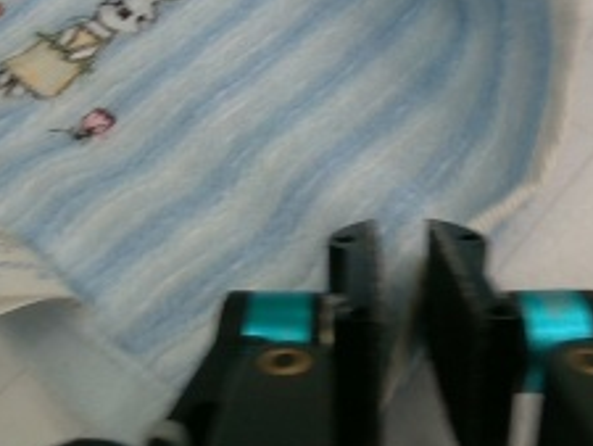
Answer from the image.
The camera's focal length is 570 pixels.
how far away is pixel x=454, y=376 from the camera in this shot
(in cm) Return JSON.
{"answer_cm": 7.8}

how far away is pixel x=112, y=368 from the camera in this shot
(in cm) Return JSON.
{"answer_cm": 11.3}

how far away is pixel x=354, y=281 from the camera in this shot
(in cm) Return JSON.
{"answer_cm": 8.1}

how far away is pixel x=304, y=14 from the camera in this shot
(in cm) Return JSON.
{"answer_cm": 15.7}

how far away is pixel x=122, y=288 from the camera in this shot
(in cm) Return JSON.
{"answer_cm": 12.1}

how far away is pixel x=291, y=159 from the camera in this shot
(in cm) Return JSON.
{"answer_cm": 13.2}

